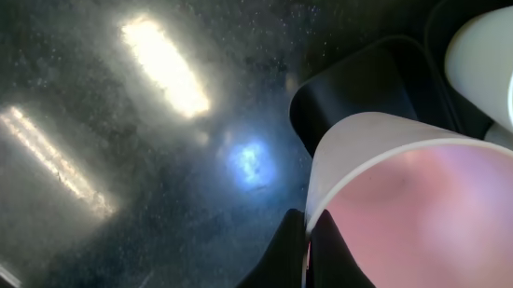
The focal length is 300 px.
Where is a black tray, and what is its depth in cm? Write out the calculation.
Location: (385, 80)
Opposite edges: (290, 106), (441, 81)
Span in the image = √((441 − 290)² + (106 − 81)²) = 153 px
True span ≈ 10.7 cm
Depth = focal length × true span ÷ span in the image = 300 × 10.7 ÷ 153 = 21.0 cm
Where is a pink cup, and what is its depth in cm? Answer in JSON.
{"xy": [450, 212], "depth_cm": 12.8}
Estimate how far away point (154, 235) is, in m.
0.250
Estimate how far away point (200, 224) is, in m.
0.250
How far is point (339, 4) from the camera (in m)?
0.203
